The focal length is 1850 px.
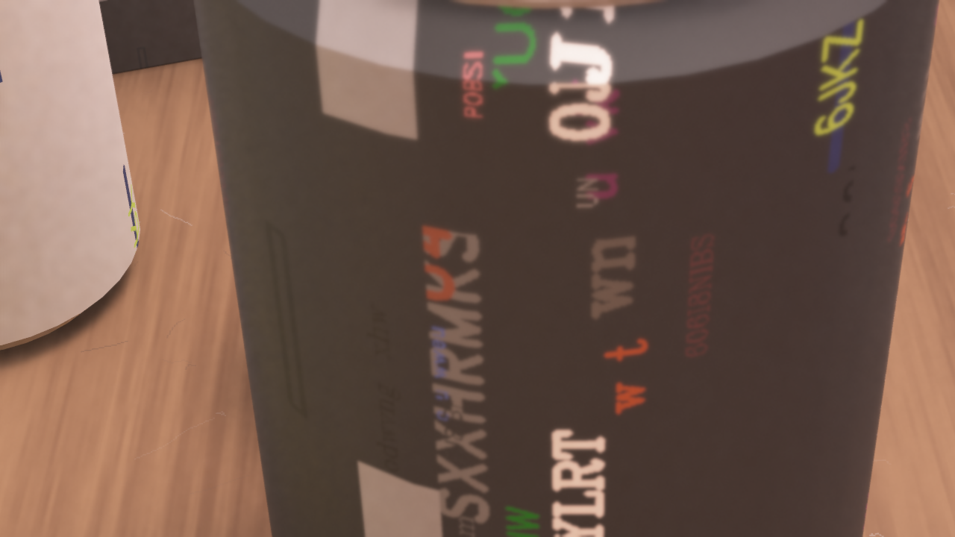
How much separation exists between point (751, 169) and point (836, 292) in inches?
1.05

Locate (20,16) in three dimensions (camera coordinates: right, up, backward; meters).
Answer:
(-0.077, 0.042, -0.310)

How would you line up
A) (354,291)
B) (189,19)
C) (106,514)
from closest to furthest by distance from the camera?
(354,291)
(106,514)
(189,19)

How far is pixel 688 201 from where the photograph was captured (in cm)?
18.5

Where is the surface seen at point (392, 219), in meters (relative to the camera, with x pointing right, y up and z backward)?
(-0.009, 0.005, -0.191)

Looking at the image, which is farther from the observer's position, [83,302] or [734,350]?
[83,302]

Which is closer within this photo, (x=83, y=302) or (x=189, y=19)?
(x=83, y=302)

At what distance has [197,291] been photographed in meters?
0.36

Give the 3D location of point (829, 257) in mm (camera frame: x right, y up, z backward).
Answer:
(38, 1, -201)

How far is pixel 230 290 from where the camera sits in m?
0.36

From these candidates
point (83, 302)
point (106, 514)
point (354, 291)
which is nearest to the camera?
point (354, 291)

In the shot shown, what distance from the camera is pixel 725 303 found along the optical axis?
19.6 centimetres

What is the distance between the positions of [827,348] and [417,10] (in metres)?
0.07

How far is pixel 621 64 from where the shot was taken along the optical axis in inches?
6.91

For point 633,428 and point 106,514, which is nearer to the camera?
point 633,428

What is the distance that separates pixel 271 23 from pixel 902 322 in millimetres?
196

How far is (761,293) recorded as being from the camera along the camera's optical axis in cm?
19.7

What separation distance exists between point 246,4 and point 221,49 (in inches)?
0.46

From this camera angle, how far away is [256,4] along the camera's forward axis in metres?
0.19

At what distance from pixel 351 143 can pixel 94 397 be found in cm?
16.7

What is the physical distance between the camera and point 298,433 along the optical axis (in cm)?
22.6

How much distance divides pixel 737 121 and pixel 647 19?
1.4cm

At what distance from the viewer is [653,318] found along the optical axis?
194mm
